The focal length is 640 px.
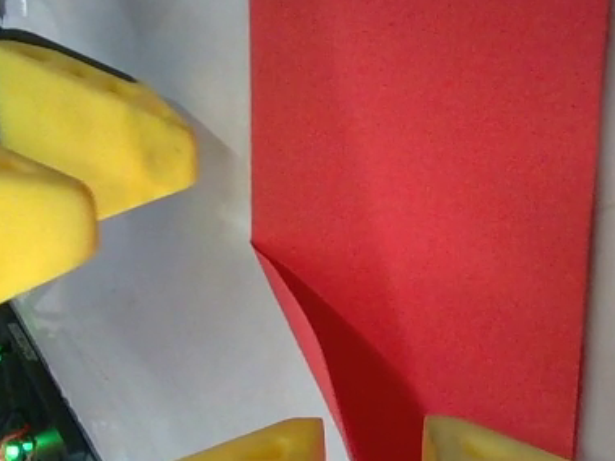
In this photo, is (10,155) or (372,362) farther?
(372,362)

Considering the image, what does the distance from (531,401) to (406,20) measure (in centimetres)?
7.4

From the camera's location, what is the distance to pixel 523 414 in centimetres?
11.2

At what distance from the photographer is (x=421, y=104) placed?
12.1cm

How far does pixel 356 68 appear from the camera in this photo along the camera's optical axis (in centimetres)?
13.4

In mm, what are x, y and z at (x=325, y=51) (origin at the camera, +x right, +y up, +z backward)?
(4, 40, -142)

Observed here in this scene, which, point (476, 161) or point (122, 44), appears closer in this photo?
point (476, 161)

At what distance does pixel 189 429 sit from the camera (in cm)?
23.6

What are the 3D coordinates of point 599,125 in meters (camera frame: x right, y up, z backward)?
(0.044, 0.016, -0.092)

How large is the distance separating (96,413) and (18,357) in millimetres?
115

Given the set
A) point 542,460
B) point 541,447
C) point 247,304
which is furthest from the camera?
point 247,304

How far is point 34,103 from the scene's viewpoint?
0.172 m

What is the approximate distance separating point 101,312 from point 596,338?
0.242 m

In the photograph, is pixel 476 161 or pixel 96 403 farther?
pixel 96 403

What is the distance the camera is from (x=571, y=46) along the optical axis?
0.094 m

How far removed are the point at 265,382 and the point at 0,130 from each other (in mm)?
99

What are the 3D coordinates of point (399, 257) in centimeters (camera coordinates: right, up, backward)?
(1.9, -0.6, -13.2)

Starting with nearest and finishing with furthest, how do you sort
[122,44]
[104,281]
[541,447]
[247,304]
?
1. [541,447]
2. [247,304]
3. [122,44]
4. [104,281]

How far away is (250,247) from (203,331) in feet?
0.154

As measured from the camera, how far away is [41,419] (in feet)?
1.276

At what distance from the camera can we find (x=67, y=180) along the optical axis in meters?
0.116

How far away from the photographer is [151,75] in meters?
0.217

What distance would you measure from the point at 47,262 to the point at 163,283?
120 millimetres
